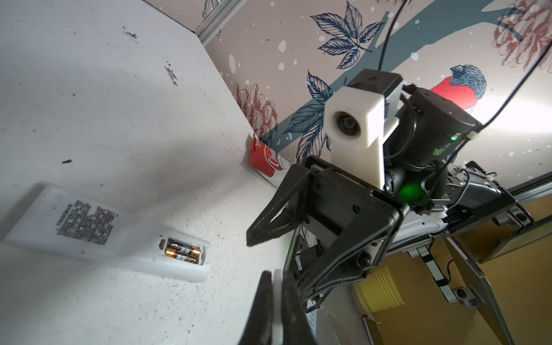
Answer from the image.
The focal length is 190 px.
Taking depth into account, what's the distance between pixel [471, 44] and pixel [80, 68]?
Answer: 88.3 centimeters or so.
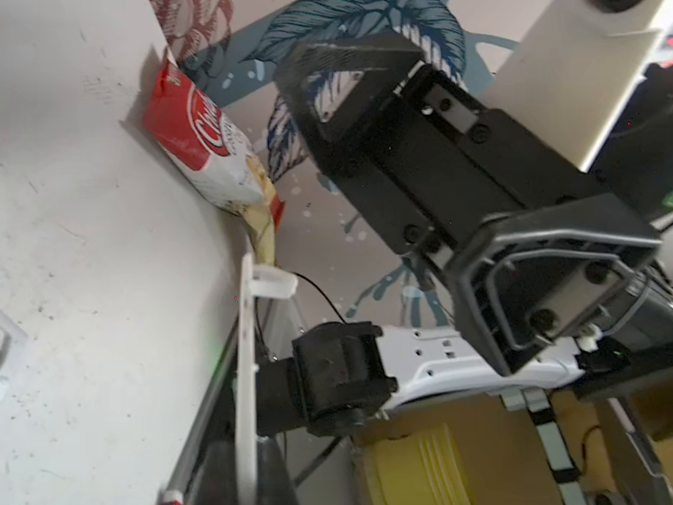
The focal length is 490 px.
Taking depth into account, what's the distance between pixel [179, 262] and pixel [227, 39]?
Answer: 35.4 centimeters or so.
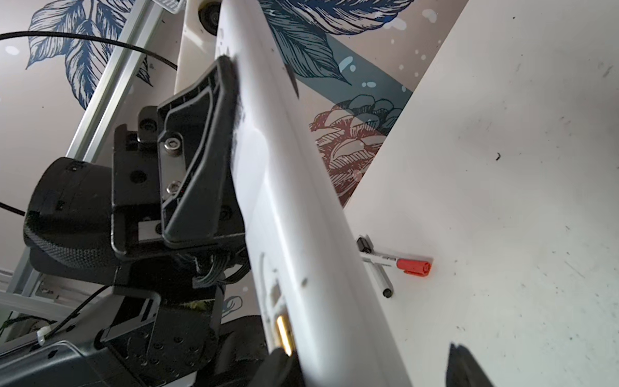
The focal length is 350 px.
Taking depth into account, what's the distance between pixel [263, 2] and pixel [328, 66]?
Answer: 12.6 centimeters or so.
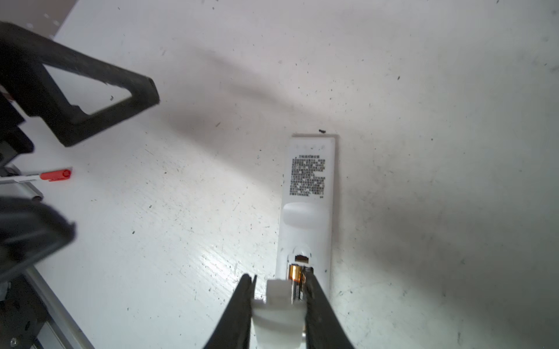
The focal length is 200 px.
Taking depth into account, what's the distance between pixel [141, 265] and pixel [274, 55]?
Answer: 28.7 centimeters or so.
